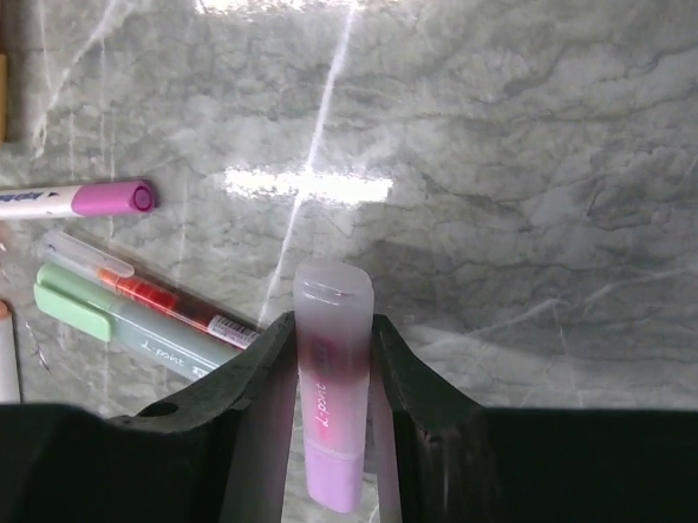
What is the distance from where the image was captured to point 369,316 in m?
0.14

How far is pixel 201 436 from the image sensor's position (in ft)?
0.18

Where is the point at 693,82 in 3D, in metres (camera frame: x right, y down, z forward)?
(0.076, -0.039, 0.101)

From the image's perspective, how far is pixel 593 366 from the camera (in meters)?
0.14

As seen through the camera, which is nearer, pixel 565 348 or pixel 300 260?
pixel 565 348

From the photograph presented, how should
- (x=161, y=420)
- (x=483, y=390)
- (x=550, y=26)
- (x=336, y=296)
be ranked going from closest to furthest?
(x=161, y=420) < (x=550, y=26) < (x=336, y=296) < (x=483, y=390)

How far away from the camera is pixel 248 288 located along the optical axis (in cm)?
17.7

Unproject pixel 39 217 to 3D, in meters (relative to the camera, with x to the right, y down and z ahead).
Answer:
(-0.127, -0.018, 0.189)

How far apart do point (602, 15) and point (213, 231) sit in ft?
0.44

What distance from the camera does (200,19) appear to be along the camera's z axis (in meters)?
0.14

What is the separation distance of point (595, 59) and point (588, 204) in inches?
1.38

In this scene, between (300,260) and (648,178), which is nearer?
(648,178)

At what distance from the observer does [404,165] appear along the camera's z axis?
13.4 centimetres

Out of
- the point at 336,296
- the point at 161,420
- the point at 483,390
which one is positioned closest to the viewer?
the point at 161,420

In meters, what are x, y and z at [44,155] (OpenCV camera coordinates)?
(-0.122, -0.043, 0.185)

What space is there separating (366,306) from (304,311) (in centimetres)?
1.8

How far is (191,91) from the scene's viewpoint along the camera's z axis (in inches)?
5.82

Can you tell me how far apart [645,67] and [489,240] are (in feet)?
0.18

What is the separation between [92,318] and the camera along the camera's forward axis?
0.19 metres

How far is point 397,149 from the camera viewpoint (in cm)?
13.2

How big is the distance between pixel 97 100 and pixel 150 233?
0.05m

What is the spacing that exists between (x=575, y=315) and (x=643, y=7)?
7.9cm

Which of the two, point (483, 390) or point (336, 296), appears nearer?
point (336, 296)
